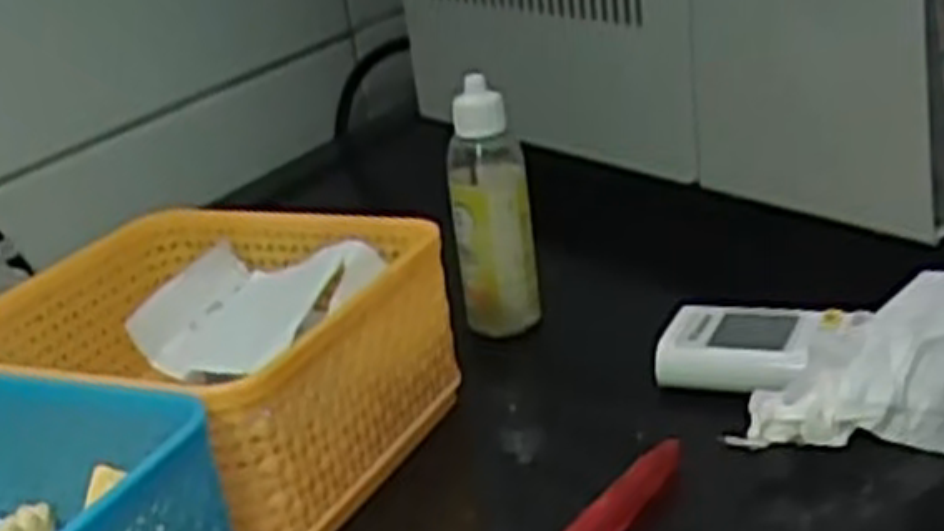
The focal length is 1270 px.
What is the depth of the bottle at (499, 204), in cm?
52.2
